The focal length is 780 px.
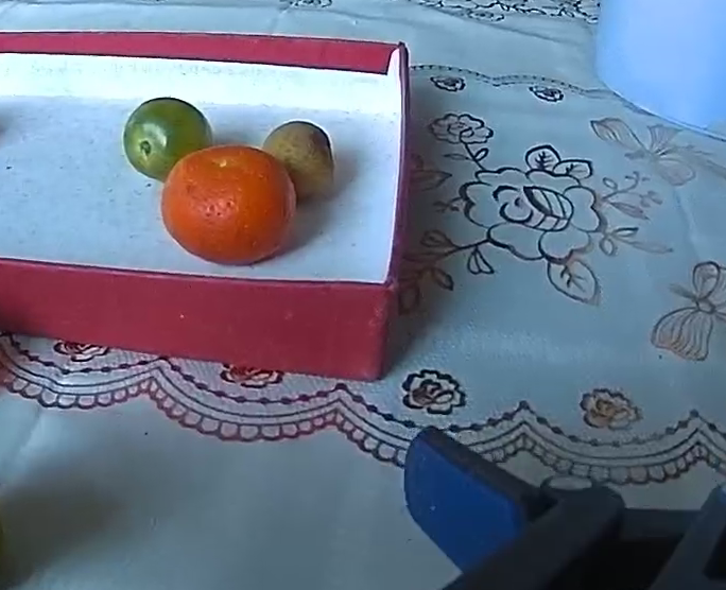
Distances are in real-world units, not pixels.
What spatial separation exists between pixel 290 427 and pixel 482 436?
5.2 cm

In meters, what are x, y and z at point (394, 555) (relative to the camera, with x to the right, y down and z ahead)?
(0.009, 0.060, 0.177)

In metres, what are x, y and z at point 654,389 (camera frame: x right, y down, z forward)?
(0.089, 0.028, 0.225)

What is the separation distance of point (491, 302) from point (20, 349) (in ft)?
0.490

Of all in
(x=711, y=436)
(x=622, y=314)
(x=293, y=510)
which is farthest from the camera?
(x=622, y=314)

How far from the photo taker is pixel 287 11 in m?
0.501

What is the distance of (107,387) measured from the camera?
0.213m

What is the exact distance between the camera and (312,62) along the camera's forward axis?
0.357 m

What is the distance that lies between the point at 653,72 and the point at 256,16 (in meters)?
0.254

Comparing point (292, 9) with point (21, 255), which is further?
point (292, 9)

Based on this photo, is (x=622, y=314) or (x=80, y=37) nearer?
(x=622, y=314)

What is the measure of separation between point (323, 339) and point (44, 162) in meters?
0.173

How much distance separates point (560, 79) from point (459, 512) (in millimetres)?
360

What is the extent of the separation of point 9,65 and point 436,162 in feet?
0.727

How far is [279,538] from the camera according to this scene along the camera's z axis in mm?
178

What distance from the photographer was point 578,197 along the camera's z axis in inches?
12.33

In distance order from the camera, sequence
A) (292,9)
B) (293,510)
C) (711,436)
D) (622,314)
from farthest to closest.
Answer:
(292,9) > (622,314) > (711,436) > (293,510)

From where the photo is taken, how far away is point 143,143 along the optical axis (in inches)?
11.29

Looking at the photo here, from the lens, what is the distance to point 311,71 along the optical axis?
1.176ft

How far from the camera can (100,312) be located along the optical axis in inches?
8.42

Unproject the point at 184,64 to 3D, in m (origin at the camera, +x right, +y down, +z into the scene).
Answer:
(-0.083, -0.111, 0.361)

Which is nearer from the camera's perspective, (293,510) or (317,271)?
(293,510)

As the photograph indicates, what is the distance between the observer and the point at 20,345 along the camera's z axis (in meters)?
0.225
